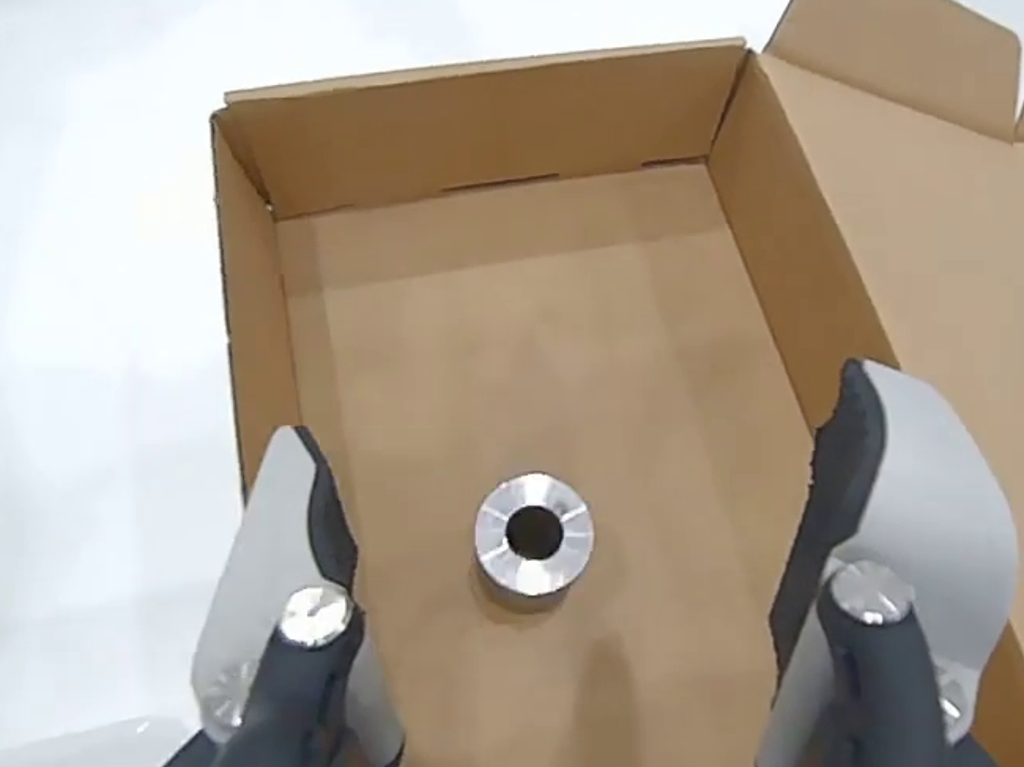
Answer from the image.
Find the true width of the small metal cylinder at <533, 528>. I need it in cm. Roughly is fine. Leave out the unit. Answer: 4
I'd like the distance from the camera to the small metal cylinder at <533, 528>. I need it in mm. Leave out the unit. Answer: 246
